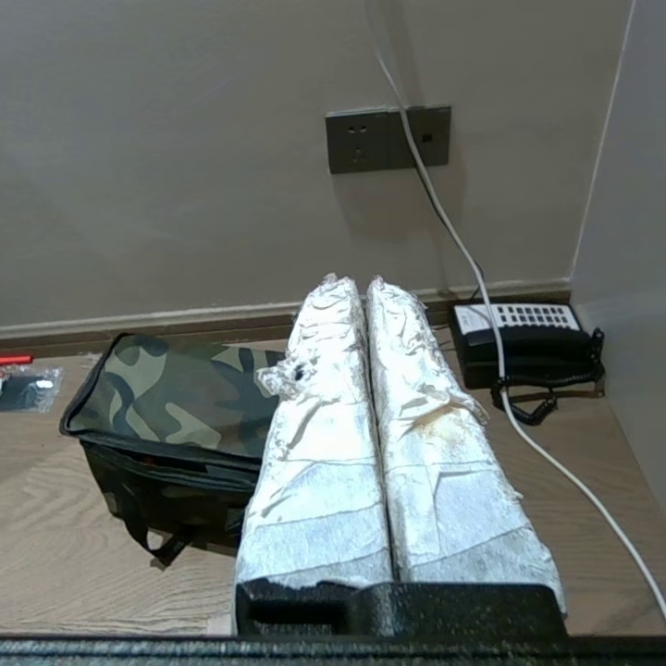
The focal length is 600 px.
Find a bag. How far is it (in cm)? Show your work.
Position in the image: (166, 417)
Opposite edges: (134, 539), (188, 341)
Apparent size = √((188 - 134)² + (539 - 341)²) = 205 px
Real size ≈ 28.6 cm
Depth = focal length × real size / apparent size = 600 × 28.6 / 205 = 83.7 cm
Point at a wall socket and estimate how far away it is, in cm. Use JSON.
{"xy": [363, 132], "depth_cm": 84.3}
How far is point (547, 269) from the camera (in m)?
1.024
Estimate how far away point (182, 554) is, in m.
0.813
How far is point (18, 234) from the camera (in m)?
0.959
